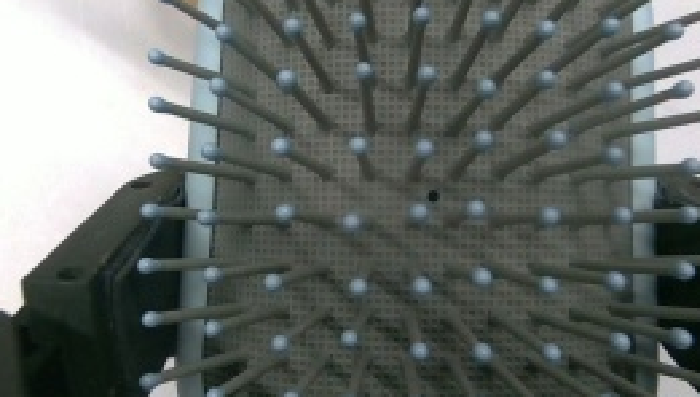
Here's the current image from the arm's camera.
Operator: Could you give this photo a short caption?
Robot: Close-up of a paddle hairbrush
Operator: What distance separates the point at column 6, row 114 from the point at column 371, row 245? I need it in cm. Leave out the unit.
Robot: 18.6
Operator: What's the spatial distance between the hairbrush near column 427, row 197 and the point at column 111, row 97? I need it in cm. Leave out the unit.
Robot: 17.1
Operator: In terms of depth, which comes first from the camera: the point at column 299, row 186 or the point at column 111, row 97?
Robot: point at column 299, row 186
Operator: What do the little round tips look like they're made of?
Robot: They look like smooth bluish-grey plastic.
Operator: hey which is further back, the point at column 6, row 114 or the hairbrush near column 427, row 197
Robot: point at column 6, row 114
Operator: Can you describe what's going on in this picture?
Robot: A paddle hairbrush fills most of the view, with its ball-tipped bristles pointing toward the camera. Its pad is dark grey with a fine dotted texture, and its rim is pale blue. Black gripper parts show on either side against a pale background.
